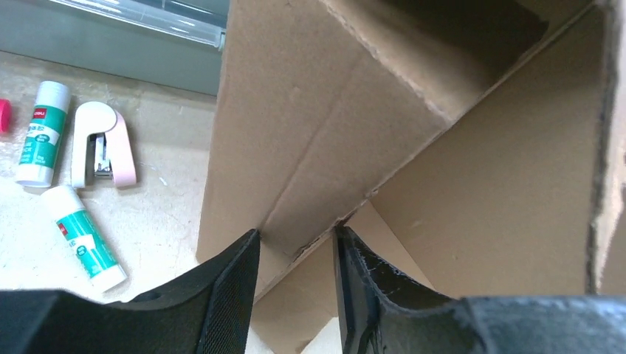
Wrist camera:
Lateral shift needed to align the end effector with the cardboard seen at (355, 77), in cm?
Around 1.7 cm right.
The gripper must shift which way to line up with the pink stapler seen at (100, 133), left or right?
I'm going with left.
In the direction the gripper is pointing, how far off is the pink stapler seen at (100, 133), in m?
The pink stapler seen at (100, 133): 0.108 m.
